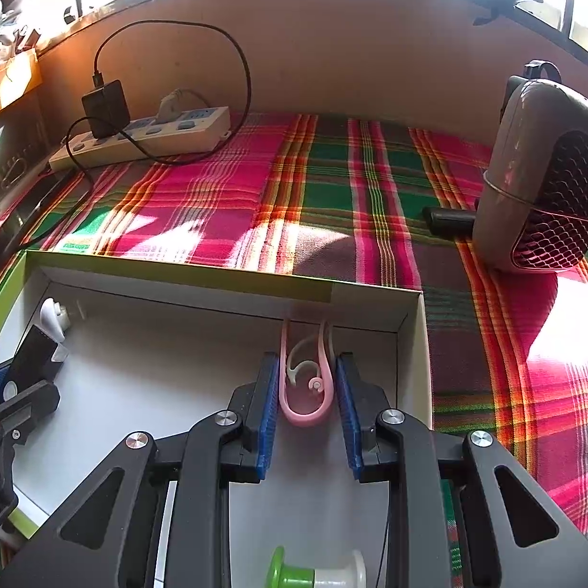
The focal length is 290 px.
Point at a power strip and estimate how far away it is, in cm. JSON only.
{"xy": [197, 130], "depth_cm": 24.2}
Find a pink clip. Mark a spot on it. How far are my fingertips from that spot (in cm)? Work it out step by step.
Where the fingertips would meet: pixel (307, 368), depth ≈ 12.9 cm
Pink clip: pixel (321, 384), depth ≈ 10.7 cm
Forward = object depth − fingertip depth = 10.7 − 12.9 = -2.2 cm
Right of the fingertips ≈ 0.5 cm
Down from the fingertips ≈ 0.0 cm
Distance = √(forward² + right² + down²) = √((-2.2)² + 0.5² + 0.0²) = 2.3 cm
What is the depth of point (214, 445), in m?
0.066
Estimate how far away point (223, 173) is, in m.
0.232
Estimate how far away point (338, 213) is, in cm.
20.1
